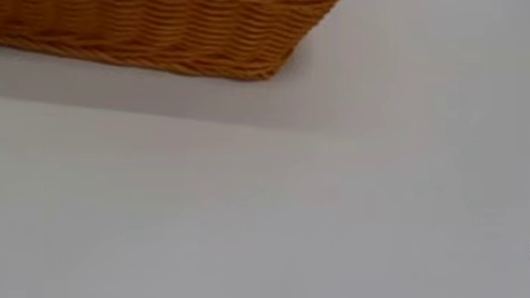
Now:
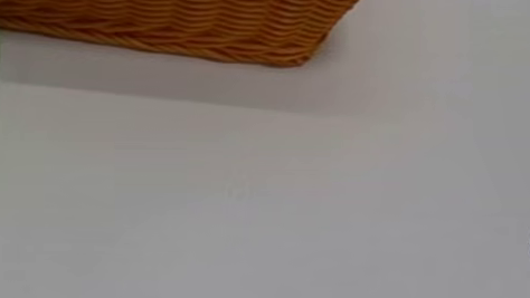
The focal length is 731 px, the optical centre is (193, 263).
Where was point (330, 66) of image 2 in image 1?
[296, 80]
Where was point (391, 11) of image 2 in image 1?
[356, 27]
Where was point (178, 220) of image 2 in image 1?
[146, 232]
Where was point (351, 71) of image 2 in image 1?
[317, 86]
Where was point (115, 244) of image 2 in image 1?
[83, 257]
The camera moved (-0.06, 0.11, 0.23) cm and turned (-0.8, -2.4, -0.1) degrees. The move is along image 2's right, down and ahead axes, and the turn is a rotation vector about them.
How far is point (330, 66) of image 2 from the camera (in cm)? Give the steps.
Match in image 1: (296, 80)
Lens distortion: small
Without the rotation = (296, 80) rotated by (0.8, 2.4, 0.1) degrees = (328, 68)
Shift in x = 328 − 330 = -2 px, too small to triangulate
Depth by eye ≈ 43.9 cm
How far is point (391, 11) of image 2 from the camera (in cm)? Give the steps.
Match in image 1: (356, 27)
Lens distortion: small
Without the rotation = (356, 27) rotated by (0.8, 2.4, 0.1) degrees = (390, 13)
Shift in y = 13 − 11 = 2 px, too small to triangulate
Depth by eye ≈ 48.6 cm
